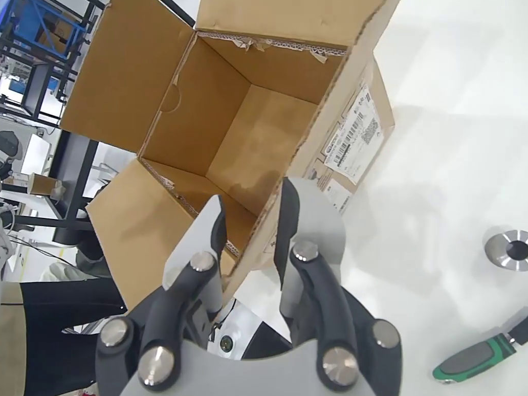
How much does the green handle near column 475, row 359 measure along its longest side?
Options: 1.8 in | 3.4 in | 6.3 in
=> 3.4 in
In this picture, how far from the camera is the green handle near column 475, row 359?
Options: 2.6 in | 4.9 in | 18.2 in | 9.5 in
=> 9.5 in
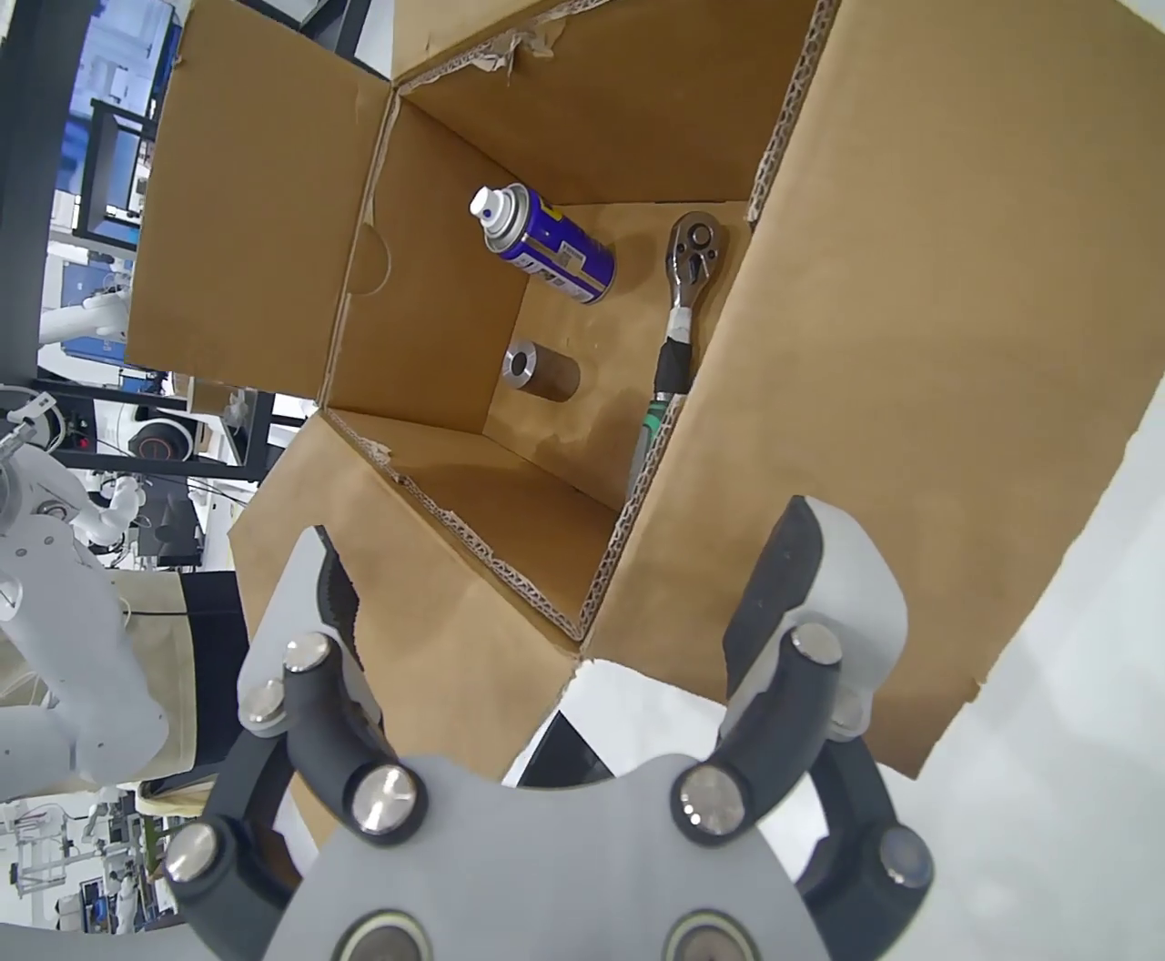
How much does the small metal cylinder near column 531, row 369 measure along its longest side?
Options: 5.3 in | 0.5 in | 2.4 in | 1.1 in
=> 2.4 in
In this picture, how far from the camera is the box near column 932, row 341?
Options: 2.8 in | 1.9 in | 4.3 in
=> 4.3 in
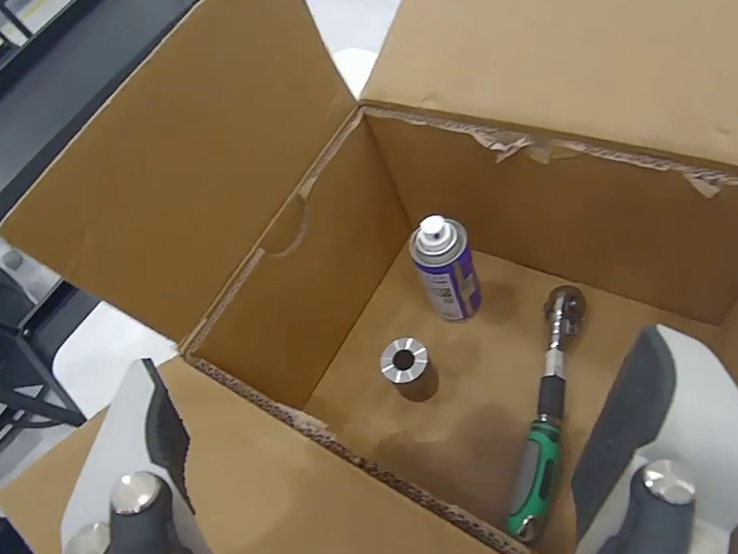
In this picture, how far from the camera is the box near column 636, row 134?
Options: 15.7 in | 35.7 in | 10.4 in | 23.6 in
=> 10.4 in
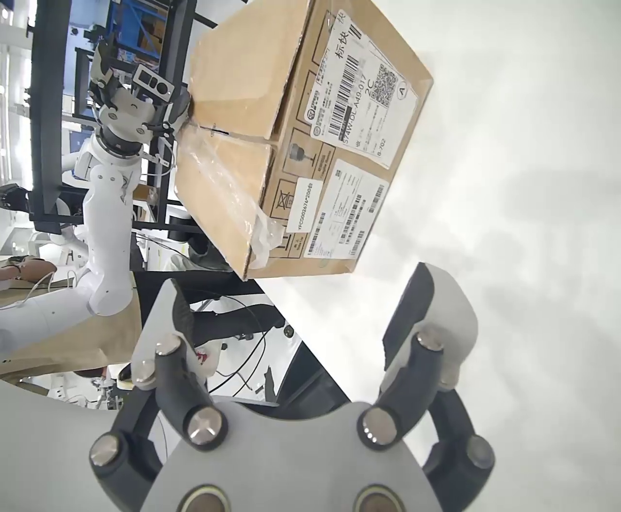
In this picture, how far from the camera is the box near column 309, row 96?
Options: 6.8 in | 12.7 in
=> 6.8 in
